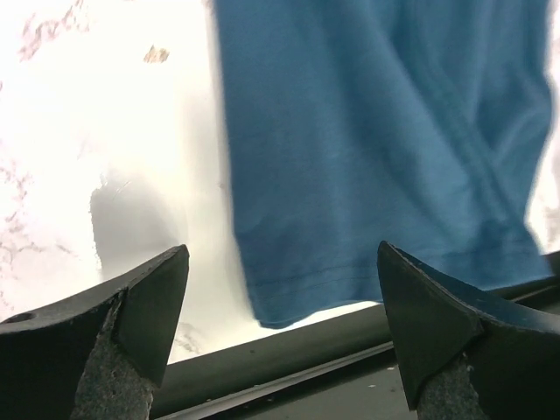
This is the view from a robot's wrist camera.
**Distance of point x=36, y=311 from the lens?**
About 8.0 centimetres

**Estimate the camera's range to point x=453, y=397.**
About 8.3 centimetres

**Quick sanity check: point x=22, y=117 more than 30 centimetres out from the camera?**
Nope

